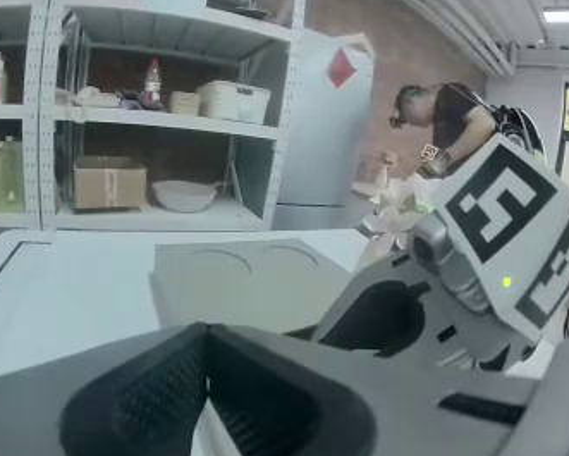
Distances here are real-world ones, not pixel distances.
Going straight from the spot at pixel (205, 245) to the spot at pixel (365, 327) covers 23 centimeters.
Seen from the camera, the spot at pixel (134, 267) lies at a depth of 33 centimeters.
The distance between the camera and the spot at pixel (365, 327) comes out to 22 centimeters.
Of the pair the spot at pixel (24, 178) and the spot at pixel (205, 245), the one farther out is the spot at pixel (24, 178).
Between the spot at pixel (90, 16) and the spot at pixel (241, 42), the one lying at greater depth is the spot at pixel (241, 42).
